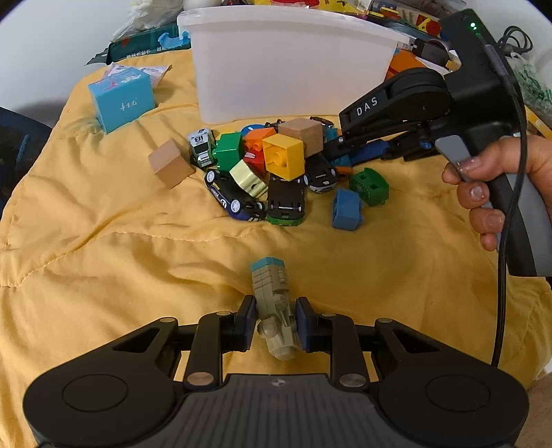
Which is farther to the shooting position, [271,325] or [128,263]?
[128,263]

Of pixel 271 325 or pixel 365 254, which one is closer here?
pixel 271 325

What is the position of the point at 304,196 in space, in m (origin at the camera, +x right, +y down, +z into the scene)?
(0.023, -0.040, 0.206)

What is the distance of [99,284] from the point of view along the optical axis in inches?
5.97

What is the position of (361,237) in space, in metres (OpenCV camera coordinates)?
(0.069, -0.007, 0.200)

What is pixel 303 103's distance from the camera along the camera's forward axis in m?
0.28

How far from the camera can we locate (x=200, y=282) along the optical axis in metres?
0.17

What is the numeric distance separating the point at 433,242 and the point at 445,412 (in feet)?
0.63

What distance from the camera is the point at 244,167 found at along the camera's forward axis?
0.20 meters

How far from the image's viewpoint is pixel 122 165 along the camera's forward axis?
222 millimetres

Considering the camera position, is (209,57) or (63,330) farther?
(209,57)

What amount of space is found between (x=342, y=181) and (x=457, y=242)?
0.423 ft

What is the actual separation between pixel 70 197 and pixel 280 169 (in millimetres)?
209

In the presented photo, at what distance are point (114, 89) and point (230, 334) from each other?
0.33m

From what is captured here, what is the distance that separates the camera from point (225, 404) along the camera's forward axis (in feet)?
0.17

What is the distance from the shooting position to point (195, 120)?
0.28 m

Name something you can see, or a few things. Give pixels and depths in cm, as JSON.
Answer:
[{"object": "translucent white bin", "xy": [290, 65], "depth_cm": 23.1}, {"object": "yellow brick", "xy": [285, 157], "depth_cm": 19.5}, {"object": "blue box", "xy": [121, 100], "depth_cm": 25.0}, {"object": "yellow cloth", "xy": [104, 241], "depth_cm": 17.1}]

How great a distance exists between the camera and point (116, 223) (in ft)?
0.61
